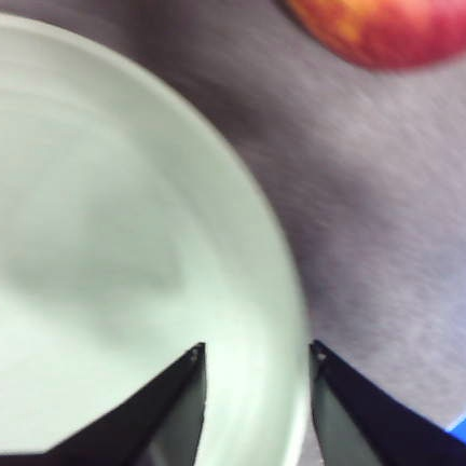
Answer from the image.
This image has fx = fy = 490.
Give me the in-plane correction for aiming the gripper at the apple.
Answer:
Right: 0.027 m, up: 0.081 m.
What's the horizontal offset of the plate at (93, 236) from the tool tip in this view?
Answer:
Left: 0.055 m.
What vertical correction in the tool frame aligns the tool tip with the plate?
Answer:
Up: 0.022 m.
